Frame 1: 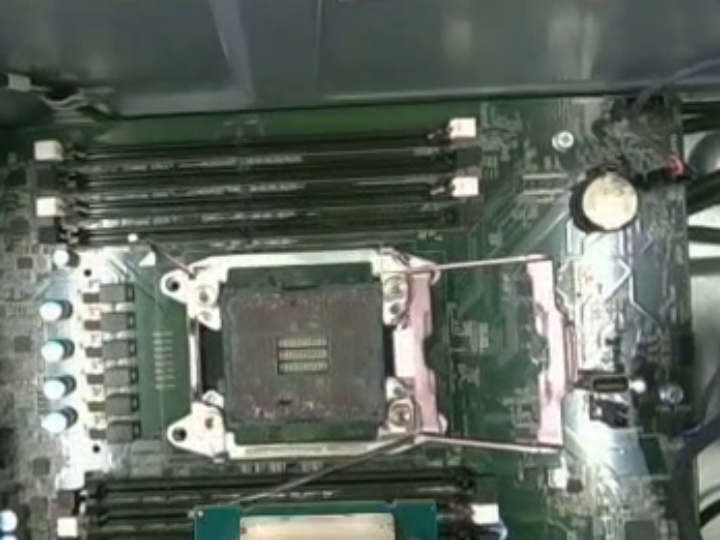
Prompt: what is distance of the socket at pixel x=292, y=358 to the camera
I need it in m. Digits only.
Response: 0.30

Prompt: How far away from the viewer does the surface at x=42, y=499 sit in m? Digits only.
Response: 0.30

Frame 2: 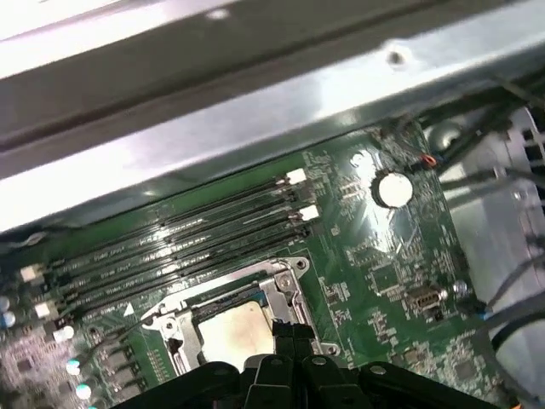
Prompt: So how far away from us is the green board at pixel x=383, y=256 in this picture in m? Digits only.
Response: 0.21

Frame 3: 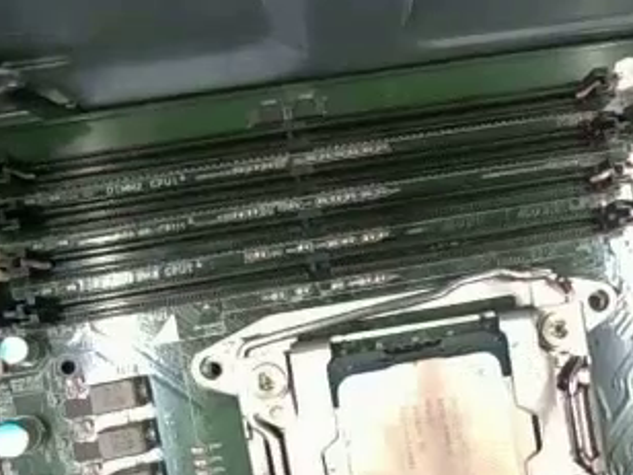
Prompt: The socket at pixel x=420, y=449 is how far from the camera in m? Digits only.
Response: 0.19

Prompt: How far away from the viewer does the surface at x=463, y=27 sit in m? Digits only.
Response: 0.19

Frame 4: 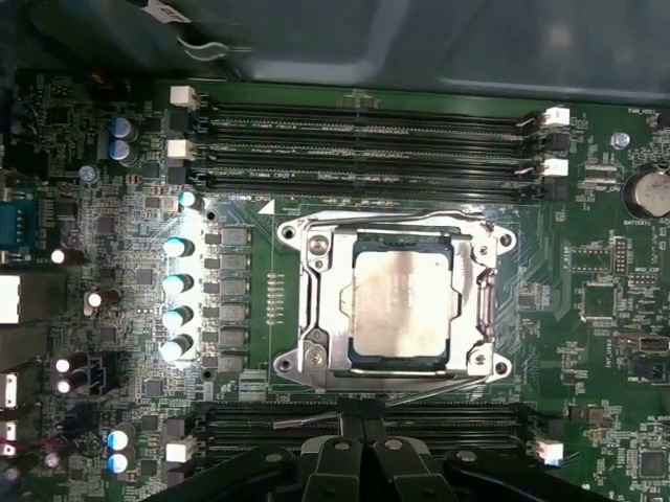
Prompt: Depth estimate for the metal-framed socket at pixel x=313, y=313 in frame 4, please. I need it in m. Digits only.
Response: 0.17

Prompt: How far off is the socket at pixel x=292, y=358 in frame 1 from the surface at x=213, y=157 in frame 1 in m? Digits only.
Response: 0.08

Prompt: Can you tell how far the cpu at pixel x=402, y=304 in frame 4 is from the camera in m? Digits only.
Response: 0.17

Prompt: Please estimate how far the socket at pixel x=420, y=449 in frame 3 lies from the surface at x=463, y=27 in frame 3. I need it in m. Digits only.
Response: 0.10

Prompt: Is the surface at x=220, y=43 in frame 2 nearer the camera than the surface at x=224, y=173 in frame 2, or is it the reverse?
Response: surface at x=220, y=43 in frame 2

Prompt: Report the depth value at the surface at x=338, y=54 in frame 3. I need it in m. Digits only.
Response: 0.19

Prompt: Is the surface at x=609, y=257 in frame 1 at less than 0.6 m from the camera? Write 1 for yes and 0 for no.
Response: 1

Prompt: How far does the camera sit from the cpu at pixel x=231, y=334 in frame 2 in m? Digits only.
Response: 0.19

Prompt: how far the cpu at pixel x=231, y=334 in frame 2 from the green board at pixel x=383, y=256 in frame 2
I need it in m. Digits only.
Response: 0.10

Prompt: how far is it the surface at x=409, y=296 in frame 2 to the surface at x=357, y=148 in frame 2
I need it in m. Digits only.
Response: 0.10

